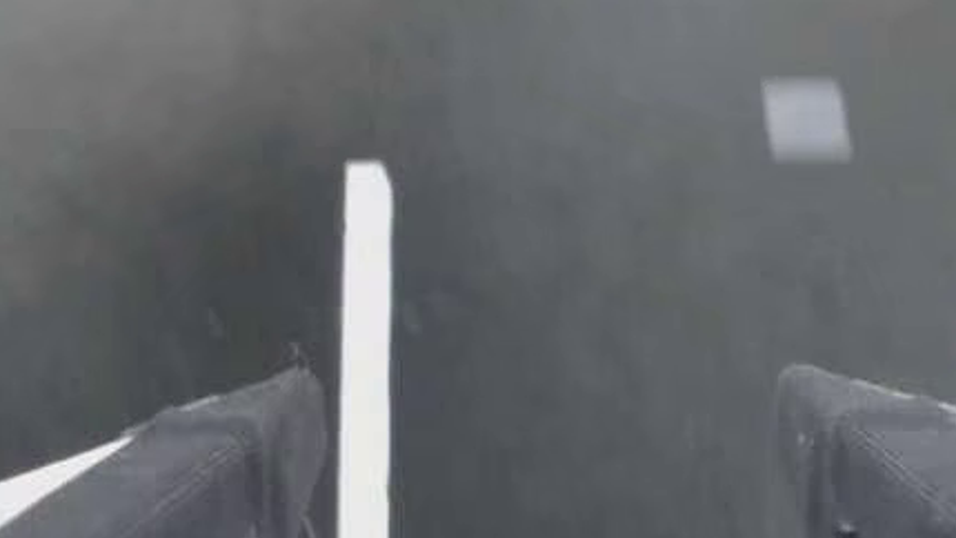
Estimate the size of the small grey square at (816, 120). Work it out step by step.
Physical size ≈ 1.9 cm
Edges: (765, 120), (845, 120)
Apparent size = 845 − 765 = 80 px
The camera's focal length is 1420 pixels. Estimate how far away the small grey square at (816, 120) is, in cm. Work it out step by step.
Distance from the camera = focal length × physical size ÷ apparent size = 1420 × 1.9 ÷ 80 = 33.7 cm
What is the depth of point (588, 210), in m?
0.329
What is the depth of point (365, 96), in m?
0.343
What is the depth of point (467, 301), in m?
0.320
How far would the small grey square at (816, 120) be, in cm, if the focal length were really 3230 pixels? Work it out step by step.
Distance from the camera = focal length × physical size ÷ apparent size = 3230 × 1.9 ÷ 80 = 76.7 cm
